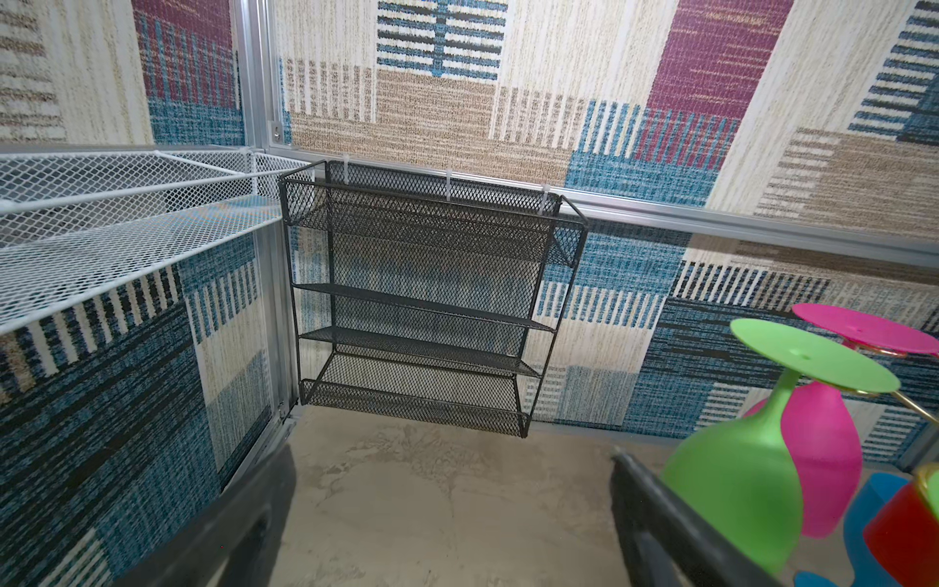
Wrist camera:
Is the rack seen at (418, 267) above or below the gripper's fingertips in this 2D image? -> Above.
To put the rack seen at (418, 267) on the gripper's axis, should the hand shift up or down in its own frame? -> Down.
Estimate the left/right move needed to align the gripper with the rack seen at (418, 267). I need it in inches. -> Left 1.8 in.
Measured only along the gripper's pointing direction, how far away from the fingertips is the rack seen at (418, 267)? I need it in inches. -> 16.5 in.
